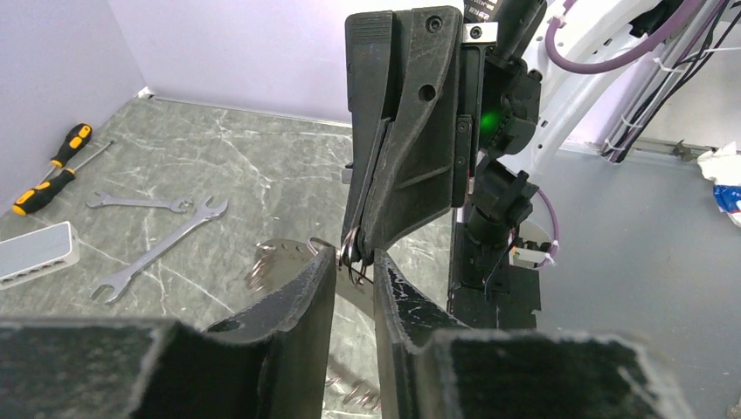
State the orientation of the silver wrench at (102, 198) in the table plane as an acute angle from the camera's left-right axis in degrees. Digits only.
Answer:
2
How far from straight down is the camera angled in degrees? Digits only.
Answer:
41
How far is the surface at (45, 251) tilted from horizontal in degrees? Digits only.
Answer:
2
